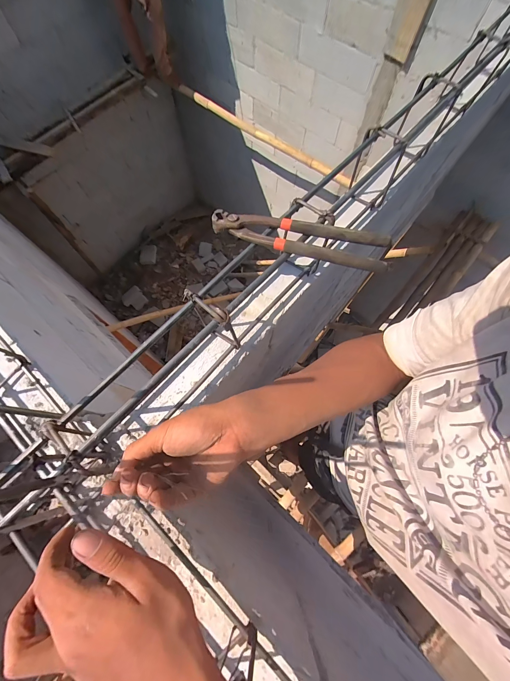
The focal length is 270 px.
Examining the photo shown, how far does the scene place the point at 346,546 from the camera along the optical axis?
4.580 ft

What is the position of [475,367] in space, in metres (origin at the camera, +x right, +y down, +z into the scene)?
(0.196, 0.024, 0.243)

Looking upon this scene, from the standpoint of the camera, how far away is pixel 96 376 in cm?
62.5

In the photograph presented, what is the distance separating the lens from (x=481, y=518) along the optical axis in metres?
0.211

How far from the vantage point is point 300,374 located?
32.5cm

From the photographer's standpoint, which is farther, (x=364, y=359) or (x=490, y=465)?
(x=364, y=359)

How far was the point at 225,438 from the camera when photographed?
0.257 meters

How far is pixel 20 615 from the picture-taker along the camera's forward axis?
0.211m

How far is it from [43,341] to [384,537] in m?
0.665

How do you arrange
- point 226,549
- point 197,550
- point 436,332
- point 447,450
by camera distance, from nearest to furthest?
1. point 447,450
2. point 436,332
3. point 197,550
4. point 226,549

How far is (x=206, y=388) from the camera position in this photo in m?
0.406

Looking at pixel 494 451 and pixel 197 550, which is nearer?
pixel 494 451

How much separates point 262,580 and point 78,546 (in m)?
0.326

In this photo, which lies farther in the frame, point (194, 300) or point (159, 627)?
point (194, 300)

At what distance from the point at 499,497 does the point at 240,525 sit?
0.493 metres

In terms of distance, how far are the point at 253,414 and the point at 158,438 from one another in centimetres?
9.1

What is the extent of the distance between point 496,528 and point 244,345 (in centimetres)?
32.7

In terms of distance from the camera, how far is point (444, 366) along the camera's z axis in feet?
0.906

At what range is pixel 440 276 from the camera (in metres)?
1.911

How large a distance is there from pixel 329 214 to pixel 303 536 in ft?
3.675

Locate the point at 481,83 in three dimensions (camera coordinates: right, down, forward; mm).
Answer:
(521, -589, 628)

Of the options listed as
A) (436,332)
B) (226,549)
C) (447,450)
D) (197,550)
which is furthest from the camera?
(226,549)

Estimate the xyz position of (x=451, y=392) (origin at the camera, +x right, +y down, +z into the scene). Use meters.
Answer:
(0.191, 0.051, 0.266)
